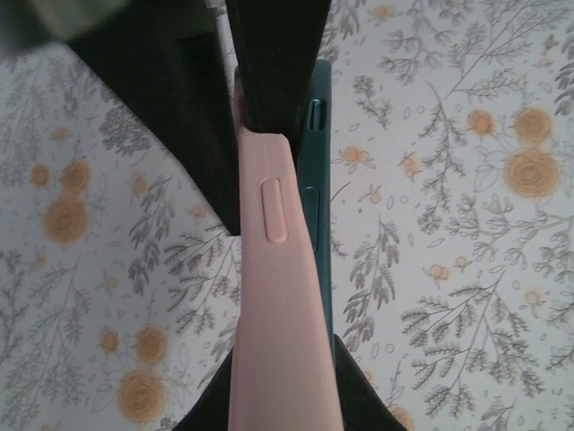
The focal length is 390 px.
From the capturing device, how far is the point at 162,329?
12.68 inches

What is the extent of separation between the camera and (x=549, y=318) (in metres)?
0.284

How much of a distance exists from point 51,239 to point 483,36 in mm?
425

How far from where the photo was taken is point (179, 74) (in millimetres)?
85

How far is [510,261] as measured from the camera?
0.969 feet

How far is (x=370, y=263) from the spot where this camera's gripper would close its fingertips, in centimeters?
22.4

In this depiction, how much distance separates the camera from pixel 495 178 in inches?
12.16

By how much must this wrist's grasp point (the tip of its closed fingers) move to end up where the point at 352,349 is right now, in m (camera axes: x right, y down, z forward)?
(0.050, 0.069, 0.203)

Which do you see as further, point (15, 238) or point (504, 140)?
point (15, 238)

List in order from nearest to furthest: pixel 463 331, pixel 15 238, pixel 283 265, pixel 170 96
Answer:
pixel 283 265 < pixel 170 96 < pixel 463 331 < pixel 15 238

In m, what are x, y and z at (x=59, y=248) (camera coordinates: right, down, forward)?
(-0.208, 0.030, 0.349)

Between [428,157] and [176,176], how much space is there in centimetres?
21.7

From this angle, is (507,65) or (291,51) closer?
(291,51)

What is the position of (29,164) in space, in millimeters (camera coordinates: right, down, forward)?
(-252, -50, 371)

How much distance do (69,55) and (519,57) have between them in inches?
16.71

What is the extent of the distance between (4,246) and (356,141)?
33.9cm

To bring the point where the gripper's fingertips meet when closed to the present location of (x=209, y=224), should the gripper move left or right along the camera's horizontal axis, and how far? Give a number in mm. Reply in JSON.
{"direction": "left", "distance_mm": 67}

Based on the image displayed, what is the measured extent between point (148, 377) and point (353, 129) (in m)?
0.268

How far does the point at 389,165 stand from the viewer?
322mm

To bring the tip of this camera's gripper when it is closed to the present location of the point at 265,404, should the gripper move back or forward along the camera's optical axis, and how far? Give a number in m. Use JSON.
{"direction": "back", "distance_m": 0.045}

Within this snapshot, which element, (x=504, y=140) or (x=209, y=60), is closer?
(x=209, y=60)

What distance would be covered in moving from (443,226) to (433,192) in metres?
0.028

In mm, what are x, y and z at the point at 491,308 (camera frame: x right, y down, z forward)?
(153, 69, 291)

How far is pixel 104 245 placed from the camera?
0.344m

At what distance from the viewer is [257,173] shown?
80mm

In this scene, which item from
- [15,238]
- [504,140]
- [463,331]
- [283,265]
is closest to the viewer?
[283,265]

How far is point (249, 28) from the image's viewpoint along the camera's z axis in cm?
7.5
